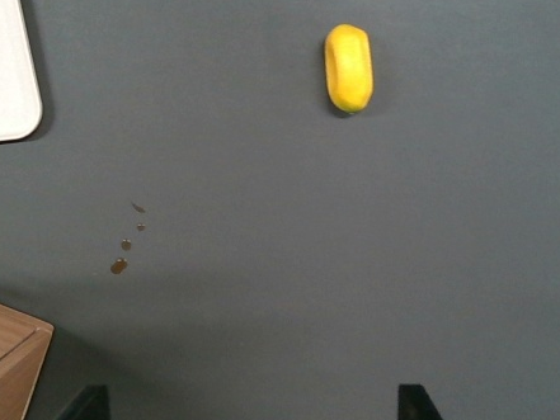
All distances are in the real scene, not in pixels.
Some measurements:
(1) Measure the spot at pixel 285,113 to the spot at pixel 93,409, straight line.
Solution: 42.7 cm.
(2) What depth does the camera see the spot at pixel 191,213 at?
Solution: 54.4 cm.
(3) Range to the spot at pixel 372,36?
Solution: 50.5 cm.
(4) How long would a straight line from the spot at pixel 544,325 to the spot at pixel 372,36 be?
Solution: 38.9 cm.
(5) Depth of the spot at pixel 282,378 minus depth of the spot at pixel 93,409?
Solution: 46.0 cm.
